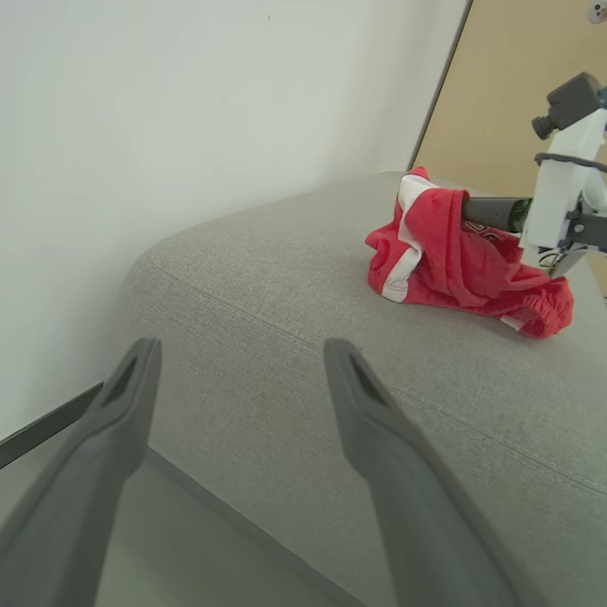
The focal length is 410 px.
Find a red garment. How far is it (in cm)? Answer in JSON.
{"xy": [448, 264], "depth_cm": 33.2}
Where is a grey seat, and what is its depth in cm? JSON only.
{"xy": [245, 289], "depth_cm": 39.1}
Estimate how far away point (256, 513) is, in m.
0.400
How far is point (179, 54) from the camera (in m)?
0.483
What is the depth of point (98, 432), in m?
0.076
